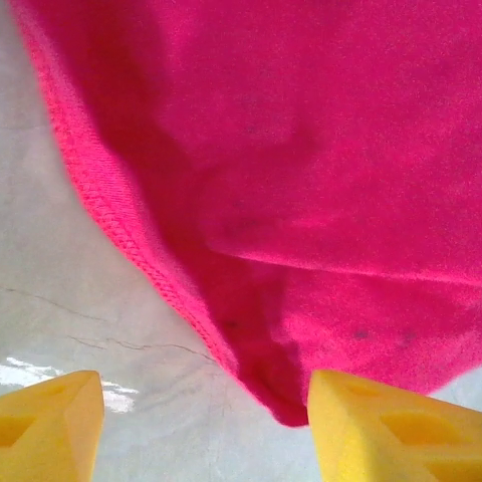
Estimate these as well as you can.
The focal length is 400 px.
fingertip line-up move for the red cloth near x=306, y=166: 3 centimeters to the right and 4 centimeters up
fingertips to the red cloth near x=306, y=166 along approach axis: 4 centimeters
